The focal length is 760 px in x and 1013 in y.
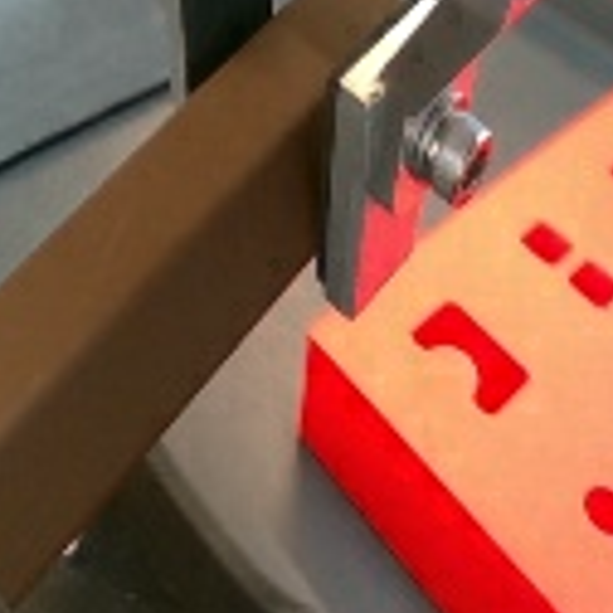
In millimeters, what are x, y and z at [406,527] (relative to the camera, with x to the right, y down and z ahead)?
(38, 64, 293)

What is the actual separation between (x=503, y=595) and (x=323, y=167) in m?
0.166

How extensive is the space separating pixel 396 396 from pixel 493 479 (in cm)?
4.1

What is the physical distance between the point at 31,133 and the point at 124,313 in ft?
1.116

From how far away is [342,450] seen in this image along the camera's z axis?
0.310m

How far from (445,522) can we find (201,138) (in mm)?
176

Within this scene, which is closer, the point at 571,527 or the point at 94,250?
the point at 94,250

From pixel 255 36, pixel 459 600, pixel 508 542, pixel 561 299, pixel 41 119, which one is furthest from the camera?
pixel 41 119

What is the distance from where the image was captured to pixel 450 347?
0.301 metres

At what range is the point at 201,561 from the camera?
243mm

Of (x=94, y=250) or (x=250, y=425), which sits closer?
(x=94, y=250)

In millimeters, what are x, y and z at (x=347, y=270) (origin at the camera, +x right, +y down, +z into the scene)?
(7, -5, 142)

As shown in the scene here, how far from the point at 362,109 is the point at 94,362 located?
1.99 inches

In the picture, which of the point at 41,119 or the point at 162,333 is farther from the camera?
the point at 41,119

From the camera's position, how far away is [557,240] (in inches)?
13.68

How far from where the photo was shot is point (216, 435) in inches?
13.01

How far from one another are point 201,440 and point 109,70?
0.205 metres

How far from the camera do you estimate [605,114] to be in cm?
40.2

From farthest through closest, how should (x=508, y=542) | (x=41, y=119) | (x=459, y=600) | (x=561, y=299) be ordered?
(x=41, y=119)
(x=561, y=299)
(x=459, y=600)
(x=508, y=542)

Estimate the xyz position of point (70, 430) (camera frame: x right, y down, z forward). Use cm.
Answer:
(-3.6, 1.4, 11.3)

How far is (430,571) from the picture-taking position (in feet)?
0.948

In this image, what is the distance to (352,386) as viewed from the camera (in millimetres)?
288

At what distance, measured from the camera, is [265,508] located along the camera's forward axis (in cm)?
31.2
